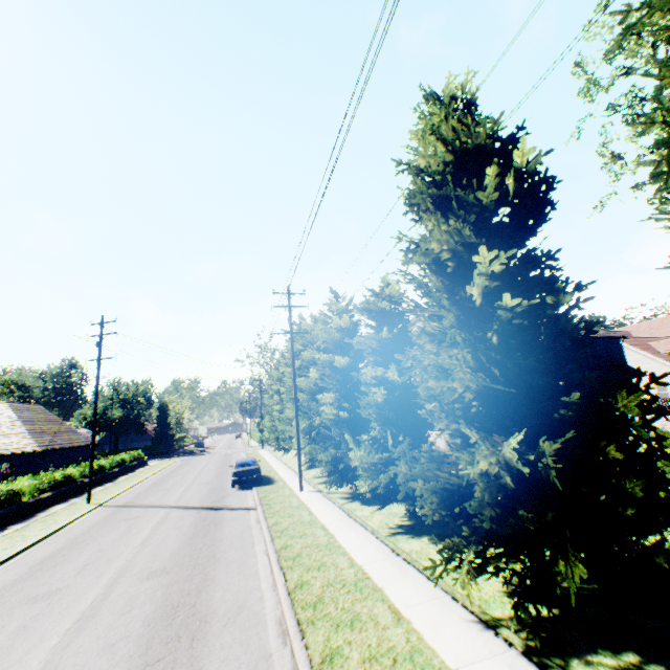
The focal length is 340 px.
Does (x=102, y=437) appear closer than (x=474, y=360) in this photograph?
No

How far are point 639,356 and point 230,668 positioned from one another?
4476 cm

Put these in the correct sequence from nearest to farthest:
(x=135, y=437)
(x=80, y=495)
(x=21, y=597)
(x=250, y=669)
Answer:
1. (x=250, y=669)
2. (x=21, y=597)
3. (x=80, y=495)
4. (x=135, y=437)

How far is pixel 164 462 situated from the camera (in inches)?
1737

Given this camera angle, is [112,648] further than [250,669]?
Yes

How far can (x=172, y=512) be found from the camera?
54.6 feet

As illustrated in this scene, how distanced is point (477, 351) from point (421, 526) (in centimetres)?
783

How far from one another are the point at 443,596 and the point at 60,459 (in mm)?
33844

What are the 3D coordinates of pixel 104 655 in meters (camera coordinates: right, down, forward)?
(-4.25, 5.90, 6.16)

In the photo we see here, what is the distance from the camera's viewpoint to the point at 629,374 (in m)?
27.3

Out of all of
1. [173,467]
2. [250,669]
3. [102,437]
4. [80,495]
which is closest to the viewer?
[250,669]

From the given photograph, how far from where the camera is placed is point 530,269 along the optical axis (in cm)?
719

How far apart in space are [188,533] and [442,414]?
444 inches

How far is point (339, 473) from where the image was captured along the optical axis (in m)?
16.5

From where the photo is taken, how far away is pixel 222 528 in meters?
13.3

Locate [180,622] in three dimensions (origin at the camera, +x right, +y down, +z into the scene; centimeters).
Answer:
(-324, 602, 702)

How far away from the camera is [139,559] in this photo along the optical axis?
35.3 feet

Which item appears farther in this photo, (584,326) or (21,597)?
(21,597)

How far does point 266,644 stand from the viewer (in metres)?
6.09

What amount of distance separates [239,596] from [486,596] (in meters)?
5.52

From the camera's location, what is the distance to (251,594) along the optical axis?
793 centimetres

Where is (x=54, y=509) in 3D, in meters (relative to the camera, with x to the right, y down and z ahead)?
(-16.50, 10.27, 19.73)

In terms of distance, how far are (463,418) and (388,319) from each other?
5914mm
